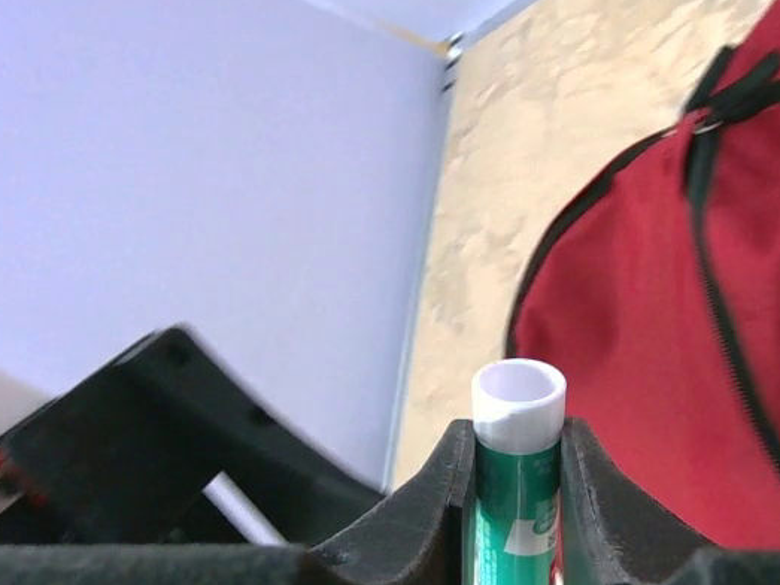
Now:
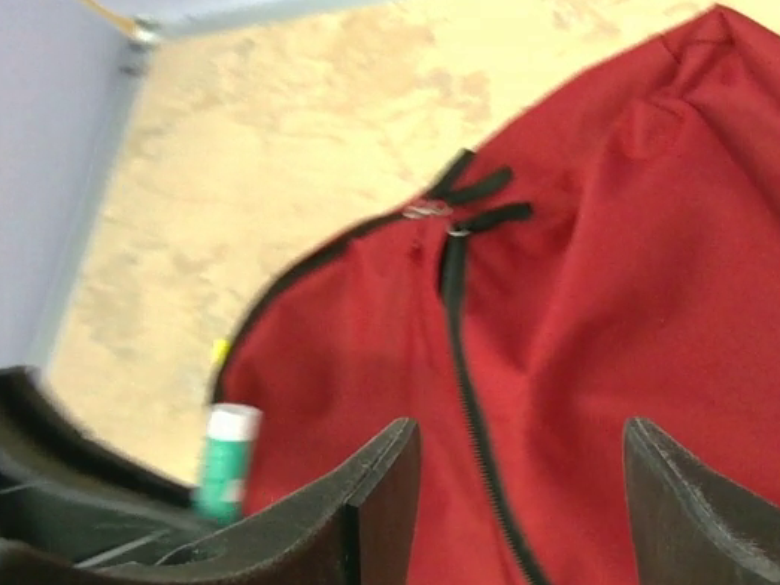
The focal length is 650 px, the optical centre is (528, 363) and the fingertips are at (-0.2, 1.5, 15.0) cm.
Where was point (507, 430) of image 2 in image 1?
[759, 327]
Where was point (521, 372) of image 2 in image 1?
[770, 257]
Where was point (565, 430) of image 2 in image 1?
out of view
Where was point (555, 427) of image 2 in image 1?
out of view
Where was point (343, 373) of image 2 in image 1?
[620, 310]
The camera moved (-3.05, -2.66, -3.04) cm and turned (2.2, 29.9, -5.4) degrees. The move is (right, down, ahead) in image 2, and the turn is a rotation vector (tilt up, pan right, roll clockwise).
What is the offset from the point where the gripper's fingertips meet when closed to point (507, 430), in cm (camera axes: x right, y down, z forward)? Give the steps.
Match in image 1: (759, 327)
Lens distortion: small
With the camera's turn undone = (759, 327) rotated by (-2.2, -29.9, 5.4) degrees = (411, 359)
Shift in x = 411 - 507 = -96 px
Pixels from centre = 411 - 528 = -117 px
Depth = (focal length × move right - pixels from centre × move ahead) / shift = (650 × (-3.05) - (-117) × (-3.04)) / (-96) = (-1982.5 - 355.68) / (-96) = -2338.18 / (-96) = 24.4 cm
Right of the camera = (x - centre x) × depth / focal length = (507 - 528) × 24.4 / 650 = -0.8 cm
Down from the camera = (y - centre y) × depth / focal length = (430 - 363) × 24.4 / 650 = 2.5 cm
From the fingertips = (right, down, depth) - fingertips = (-0.8, 2.5, 24.4) - (-0.2, 1.5, 15.0) = (-0.6, 1.0, 9.4) cm
Between the fingers? no
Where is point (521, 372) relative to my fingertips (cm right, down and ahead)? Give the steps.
Match in image 1: (770, 257)
Lens distortion: small
With the camera's turn undone = (770, 257) rotated by (-2.2, -29.9, 5.4) degrees = (427, 294)
Shift in x = 427 - 521 = -94 px
Pixels from centre = 427 - 528 = -101 px
Depth = (focal length × move right - pixels from centre × move ahead) / shift = (650 × (-3.05) - (-101) × (-3.04)) / (-94) = (-1982.5 - 307.04) / (-94) = -2289.54 / (-94) = 24.4 cm
Right of the camera = (x - centre x) × depth / focal length = (521 - 528) × 24.4 / 650 = -0.3 cm
Down from the camera = (y - centre y) × depth / focal length = (372 - 363) × 24.4 / 650 = 0.3 cm
From the fingertips = (right, down, depth) - fingertips = (-0.3, 0.3, 24.4) - (-0.2, 1.5, 15.0) = (-0.1, -1.2, 9.4) cm
Between the fingers? no
